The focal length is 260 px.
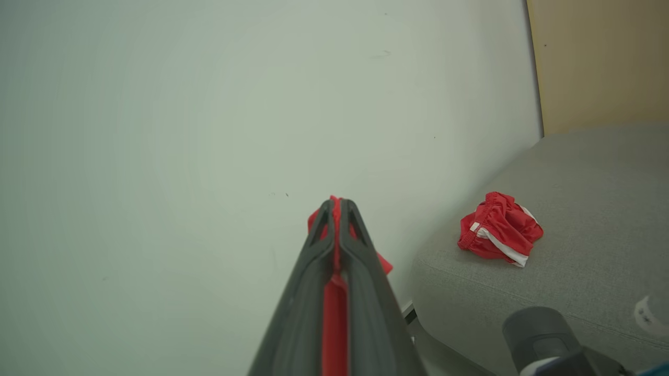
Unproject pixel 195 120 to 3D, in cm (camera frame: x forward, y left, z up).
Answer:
(47.2, 26.9, 15.1)

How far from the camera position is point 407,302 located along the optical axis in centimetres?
82.7

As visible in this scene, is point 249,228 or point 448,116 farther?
point 448,116

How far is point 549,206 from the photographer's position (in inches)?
23.72

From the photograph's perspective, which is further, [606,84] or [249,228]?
[606,84]

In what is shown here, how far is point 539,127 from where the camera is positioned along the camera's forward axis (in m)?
1.318

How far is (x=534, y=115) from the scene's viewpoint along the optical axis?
129.3cm

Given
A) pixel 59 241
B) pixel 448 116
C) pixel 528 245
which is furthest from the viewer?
pixel 448 116

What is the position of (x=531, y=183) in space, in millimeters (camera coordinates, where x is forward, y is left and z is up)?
(737, -586, 51)

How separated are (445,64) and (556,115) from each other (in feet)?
2.289

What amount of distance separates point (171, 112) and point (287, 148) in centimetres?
23.4

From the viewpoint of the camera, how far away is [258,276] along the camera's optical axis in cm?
56.7

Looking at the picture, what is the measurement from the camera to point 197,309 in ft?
1.645

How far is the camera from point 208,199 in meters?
0.500

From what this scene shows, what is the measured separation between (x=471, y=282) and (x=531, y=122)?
1190mm

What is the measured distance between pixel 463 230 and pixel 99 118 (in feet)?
2.416

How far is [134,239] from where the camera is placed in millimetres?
437

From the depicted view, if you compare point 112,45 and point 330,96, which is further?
point 330,96

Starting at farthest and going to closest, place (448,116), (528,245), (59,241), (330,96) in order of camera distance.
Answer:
(448,116) → (330,96) → (528,245) → (59,241)

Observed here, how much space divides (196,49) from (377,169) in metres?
0.514

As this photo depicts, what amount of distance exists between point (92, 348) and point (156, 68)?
1.655ft

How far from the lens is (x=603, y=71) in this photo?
0.924 metres

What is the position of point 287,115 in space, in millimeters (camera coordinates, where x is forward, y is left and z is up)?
(574, 111, 195)
